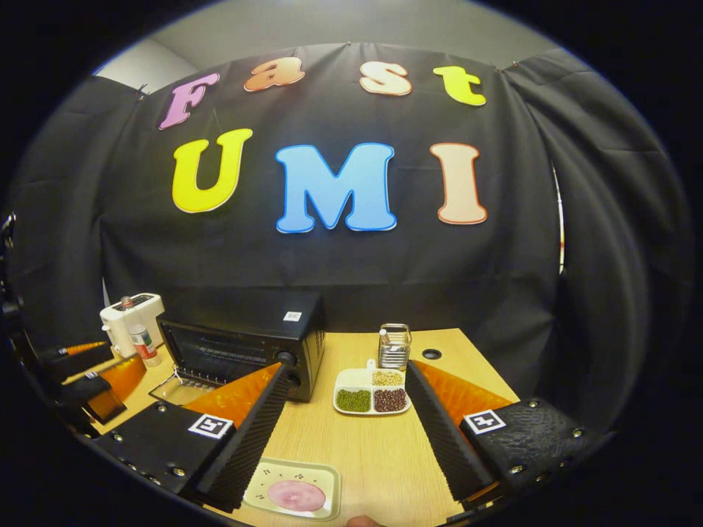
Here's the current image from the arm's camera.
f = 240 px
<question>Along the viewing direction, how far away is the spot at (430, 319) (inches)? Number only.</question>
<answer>26.6</answer>
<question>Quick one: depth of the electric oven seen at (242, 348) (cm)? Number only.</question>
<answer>38.0</answer>
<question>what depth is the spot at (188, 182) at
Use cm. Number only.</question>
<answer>59.6</answer>
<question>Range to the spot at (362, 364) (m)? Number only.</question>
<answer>0.525</answer>
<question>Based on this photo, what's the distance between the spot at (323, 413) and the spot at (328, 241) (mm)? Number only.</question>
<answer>483</answer>
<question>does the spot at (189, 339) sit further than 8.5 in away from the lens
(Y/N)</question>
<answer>Y</answer>
